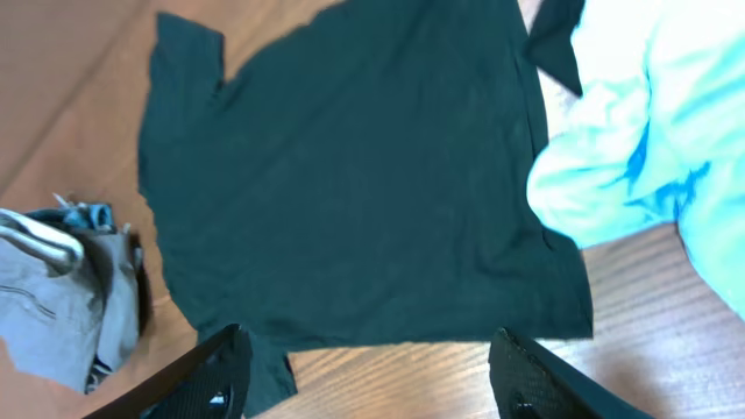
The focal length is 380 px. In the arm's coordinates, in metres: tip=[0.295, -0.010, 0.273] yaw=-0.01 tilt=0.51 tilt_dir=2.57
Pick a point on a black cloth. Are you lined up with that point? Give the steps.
Black cloth: at (334, 167)
Going straight down, the gripper lands at: (502, 200)
Error right in the picture ≈ -0.181 m
Error up in the picture ≈ 0.024 m
Picture right, in the arm's axes = (cos(yaw), sin(yaw)) = (cos(-0.01), sin(-0.01)) = (1.000, -0.010)
Picture up, in the arm's axes = (-sin(yaw), cos(yaw)) = (0.010, 1.000)
Move = error right * picture right + error up * picture up = -0.181 * (1.000, -0.010) + 0.024 * (0.010, 1.000) = (-0.181, 0.026) m
New position = tip + move = (0.295, -0.010) + (-0.181, 0.026) = (0.114, 0.016) m
Distance to move = sqrt((-0.181)^2 + 0.026^2) = 0.183 m
Lined up (within 0.02 m)? 0.183 >= 0.02, so no
